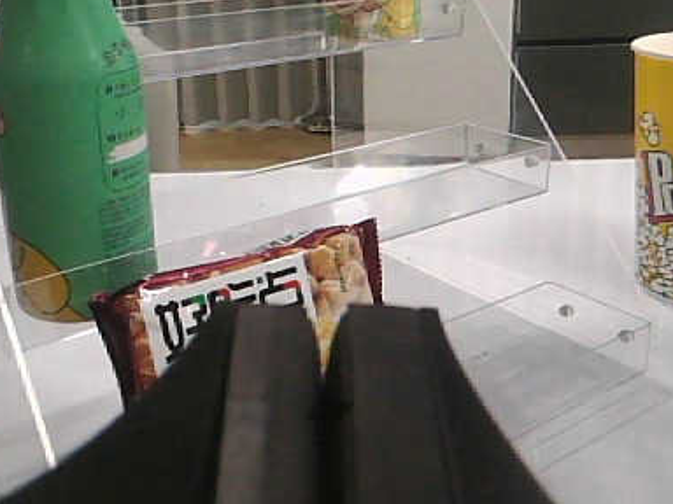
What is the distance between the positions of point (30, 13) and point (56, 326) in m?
0.14

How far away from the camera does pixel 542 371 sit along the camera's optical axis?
21.17 inches

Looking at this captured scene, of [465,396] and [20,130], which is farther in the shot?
[20,130]

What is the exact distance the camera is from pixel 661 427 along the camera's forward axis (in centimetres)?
48.1

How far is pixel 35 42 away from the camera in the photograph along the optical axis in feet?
1.13

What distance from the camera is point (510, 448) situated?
8.6cm

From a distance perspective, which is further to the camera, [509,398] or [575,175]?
[575,175]

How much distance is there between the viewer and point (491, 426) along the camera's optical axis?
0.09 metres

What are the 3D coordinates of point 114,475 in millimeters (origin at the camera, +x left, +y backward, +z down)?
(19, -74, 19)

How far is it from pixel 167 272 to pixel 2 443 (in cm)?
18.1

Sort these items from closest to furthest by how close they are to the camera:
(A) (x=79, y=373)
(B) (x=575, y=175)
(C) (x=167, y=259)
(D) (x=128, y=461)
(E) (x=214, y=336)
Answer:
1. (D) (x=128, y=461)
2. (E) (x=214, y=336)
3. (C) (x=167, y=259)
4. (A) (x=79, y=373)
5. (B) (x=575, y=175)

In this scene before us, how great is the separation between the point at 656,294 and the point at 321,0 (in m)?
0.32

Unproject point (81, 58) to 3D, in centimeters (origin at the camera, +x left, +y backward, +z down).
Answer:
(10.5, -34.9, -8.0)

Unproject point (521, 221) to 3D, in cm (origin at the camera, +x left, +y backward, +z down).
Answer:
(-16.7, -77.8, -2.8)

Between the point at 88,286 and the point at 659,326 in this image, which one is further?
the point at 659,326

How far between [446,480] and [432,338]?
29 mm

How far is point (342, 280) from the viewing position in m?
0.41

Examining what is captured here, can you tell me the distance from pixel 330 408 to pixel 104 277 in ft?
0.99

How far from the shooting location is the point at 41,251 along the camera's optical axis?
0.38 meters

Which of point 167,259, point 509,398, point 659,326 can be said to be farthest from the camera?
point 659,326

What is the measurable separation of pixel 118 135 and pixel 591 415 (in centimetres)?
30.3

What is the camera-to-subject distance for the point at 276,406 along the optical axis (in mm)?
90

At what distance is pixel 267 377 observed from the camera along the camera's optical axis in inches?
3.77
